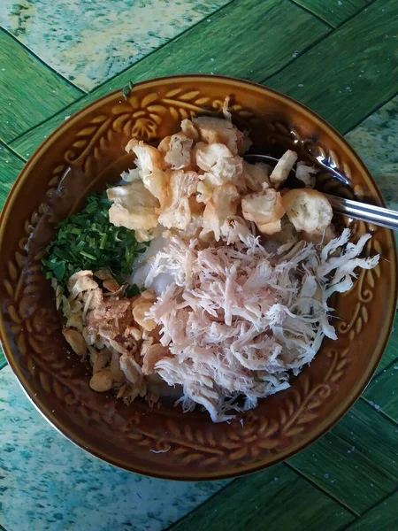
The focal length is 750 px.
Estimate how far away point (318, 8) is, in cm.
36.0
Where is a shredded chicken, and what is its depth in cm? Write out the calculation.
Position in the image: (247, 316)
Endpoints: (156, 371), (369, 236)
Size in pixels = sqrt((369 - 156)^2 + (371 - 236)^2) = 252 px
Actual size: about 11.0 cm
Distance = focal length * actual size / size in pixels = 750 * 11.0 / 252 = 32.7 cm
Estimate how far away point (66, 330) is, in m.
0.335
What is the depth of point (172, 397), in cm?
34.5
